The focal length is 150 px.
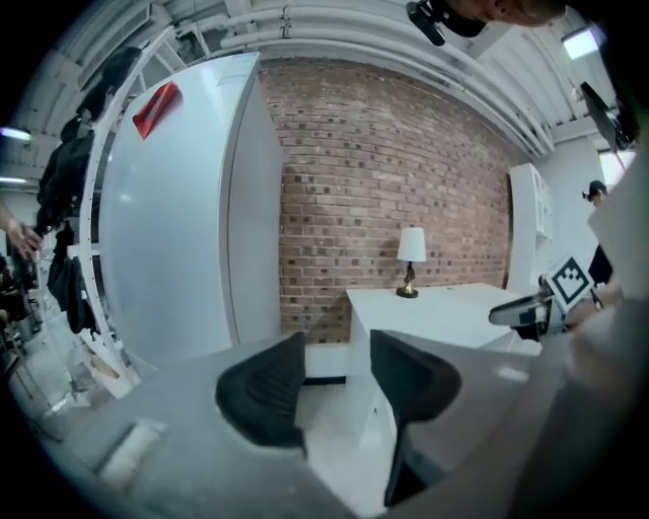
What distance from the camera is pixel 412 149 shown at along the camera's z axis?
813mm

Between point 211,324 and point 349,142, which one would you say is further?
point 349,142

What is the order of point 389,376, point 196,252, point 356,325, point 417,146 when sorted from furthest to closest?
point 417,146, point 356,325, point 196,252, point 389,376

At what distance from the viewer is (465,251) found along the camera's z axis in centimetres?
95.0

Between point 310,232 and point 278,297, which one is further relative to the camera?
point 310,232

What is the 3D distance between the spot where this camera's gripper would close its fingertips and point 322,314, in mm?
833

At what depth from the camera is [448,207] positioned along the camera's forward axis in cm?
88.9

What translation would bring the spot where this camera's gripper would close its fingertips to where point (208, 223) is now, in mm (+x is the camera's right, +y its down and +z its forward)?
(-217, -109, 106)

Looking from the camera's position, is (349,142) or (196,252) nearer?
(196,252)

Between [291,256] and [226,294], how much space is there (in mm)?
578

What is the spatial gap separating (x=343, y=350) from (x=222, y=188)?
3.340 feet

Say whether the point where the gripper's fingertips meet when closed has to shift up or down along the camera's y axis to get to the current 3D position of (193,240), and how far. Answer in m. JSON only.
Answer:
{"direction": "up", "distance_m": 0.080}

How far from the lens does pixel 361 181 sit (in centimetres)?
81.1

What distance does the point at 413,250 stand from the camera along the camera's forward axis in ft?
2.342

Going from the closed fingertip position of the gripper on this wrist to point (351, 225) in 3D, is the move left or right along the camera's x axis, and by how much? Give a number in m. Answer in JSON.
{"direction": "right", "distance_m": 0.101}

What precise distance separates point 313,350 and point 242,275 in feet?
2.538

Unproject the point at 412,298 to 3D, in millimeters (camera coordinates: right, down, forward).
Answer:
(427, 226, 743)

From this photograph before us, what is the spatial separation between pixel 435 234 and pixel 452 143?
77.5 centimetres

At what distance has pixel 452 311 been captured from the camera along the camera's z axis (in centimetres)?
56.8

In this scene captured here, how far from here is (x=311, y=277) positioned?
0.850 metres

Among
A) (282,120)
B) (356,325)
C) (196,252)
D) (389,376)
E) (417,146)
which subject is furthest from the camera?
(417,146)

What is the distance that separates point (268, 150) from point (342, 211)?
483 mm

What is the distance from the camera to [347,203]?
0.819m

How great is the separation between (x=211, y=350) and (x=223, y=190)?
1.054ft

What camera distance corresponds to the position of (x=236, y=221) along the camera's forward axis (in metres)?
0.297

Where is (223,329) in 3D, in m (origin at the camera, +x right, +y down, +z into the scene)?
(-0.208, 0.142, 0.242)

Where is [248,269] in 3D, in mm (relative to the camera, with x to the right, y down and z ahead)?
(-221, 35, 379)
